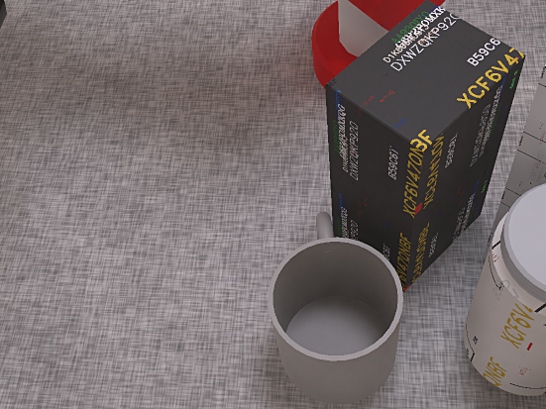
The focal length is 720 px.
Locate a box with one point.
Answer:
(417,136)

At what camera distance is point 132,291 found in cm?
53.4

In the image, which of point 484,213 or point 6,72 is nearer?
point 484,213

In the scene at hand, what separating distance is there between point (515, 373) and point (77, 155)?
383 mm

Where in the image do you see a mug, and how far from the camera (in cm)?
[336,316], 50.3 cm

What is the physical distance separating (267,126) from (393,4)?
0.500ft

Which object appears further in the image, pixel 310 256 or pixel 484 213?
pixel 484 213

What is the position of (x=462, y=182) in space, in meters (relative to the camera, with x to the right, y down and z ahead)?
(0.119, -0.014, 0.454)

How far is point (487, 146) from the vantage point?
1.460ft

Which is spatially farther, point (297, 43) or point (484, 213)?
point (297, 43)

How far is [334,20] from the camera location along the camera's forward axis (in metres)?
0.61

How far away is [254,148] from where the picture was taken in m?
0.59

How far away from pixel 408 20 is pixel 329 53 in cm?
17.9

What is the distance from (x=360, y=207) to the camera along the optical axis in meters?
0.47

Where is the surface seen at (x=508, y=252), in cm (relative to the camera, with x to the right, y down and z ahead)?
(11.8, 2.4, 36.2)

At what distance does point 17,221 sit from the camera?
57.7 cm

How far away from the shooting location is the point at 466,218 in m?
0.51

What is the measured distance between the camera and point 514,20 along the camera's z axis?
0.64m

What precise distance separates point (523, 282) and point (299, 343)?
0.18 m
